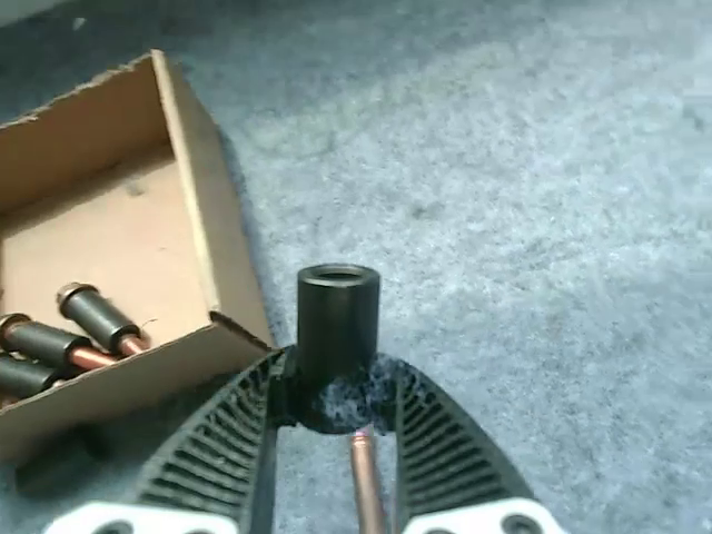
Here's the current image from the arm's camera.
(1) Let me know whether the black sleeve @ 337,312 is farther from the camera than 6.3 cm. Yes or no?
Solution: Yes.
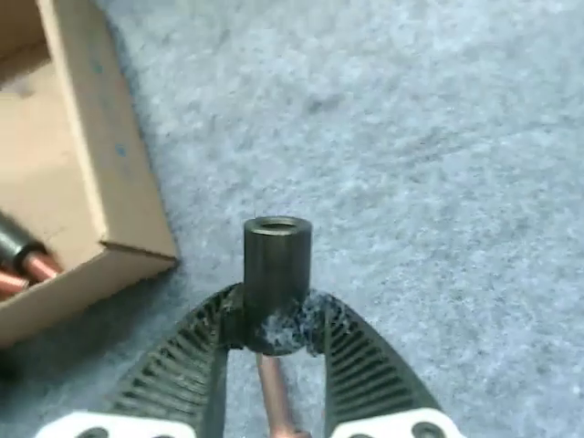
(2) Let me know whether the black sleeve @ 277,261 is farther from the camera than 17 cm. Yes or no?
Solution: No.
